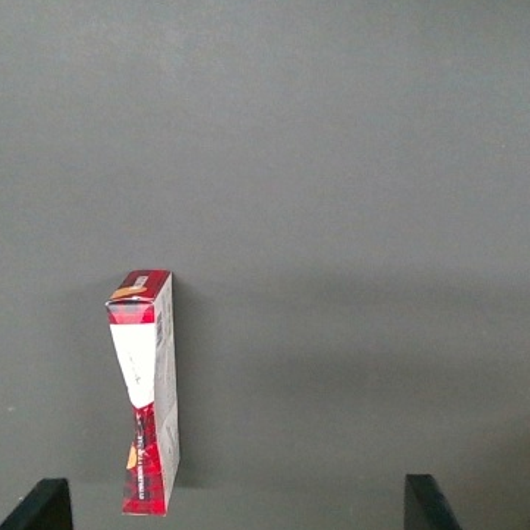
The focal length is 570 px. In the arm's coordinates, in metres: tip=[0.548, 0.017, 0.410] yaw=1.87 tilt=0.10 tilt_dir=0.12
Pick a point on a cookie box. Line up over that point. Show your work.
Cookie box: at (147, 388)
Going straight down, the gripper lands at: (267, 245)
Error right in the image: about -0.102 m
Error up in the image: about -0.106 m
Image right, in the arm's axes = (cos(yaw), sin(yaw)) = (cos(1.87), sin(1.87)) = (-0.295, 0.956)
Image up, in the arm's axes = (-sin(yaw), cos(yaw)) = (-0.956, -0.295)
Move = error right * image right + error up * image up = -0.102 * (-0.295, 0.956) + (-0.106) * (-0.956, -0.295) = (0.131, -0.066) m
New position = tip + move = (0.548, 0.017) + (0.131, -0.066) = (0.679, -0.049) m
Distance to move = sqrt(0.131^2 + (-0.066)^2) = 0.147 m
Lined up before the move (within 0.02 m)? 0.147 >= 0.02, so no
